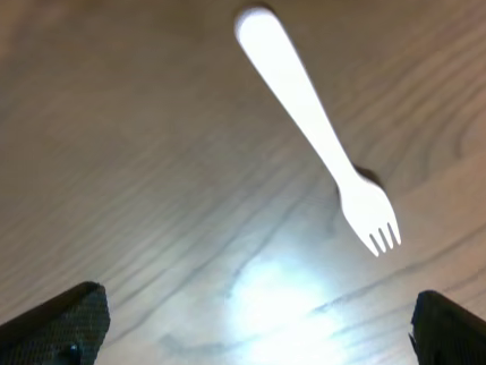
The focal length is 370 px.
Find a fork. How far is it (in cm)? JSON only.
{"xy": [262, 36], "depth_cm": 18.6}
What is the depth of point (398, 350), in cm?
24.9
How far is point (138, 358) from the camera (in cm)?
23.7
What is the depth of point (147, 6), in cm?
17.9
